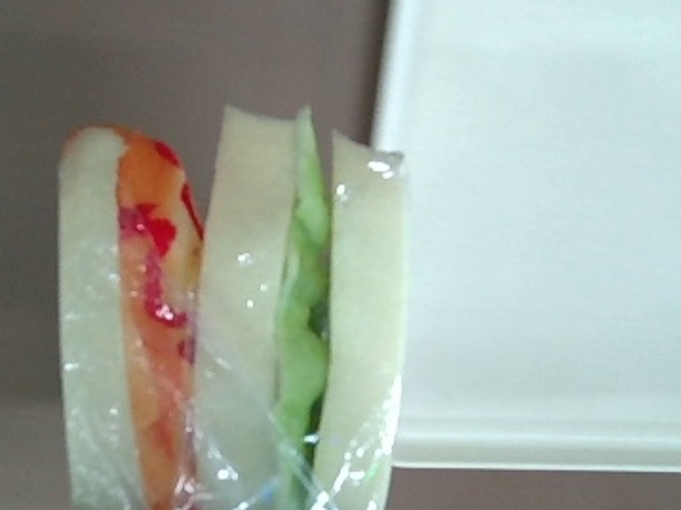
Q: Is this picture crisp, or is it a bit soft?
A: A bit soft and grainy.
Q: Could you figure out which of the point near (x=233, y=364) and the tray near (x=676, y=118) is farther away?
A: the tray
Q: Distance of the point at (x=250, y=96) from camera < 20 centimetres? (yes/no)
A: no
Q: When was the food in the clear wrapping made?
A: I can't tell from the photo when it was made.
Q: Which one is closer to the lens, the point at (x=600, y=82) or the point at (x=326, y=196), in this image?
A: the point at (x=326, y=196)
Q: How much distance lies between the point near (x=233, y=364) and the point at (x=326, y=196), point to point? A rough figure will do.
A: 3 centimetres
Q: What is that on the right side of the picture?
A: It's a flat white object with a raised edge, like a tray or plate.
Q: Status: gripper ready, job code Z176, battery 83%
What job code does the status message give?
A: Z176
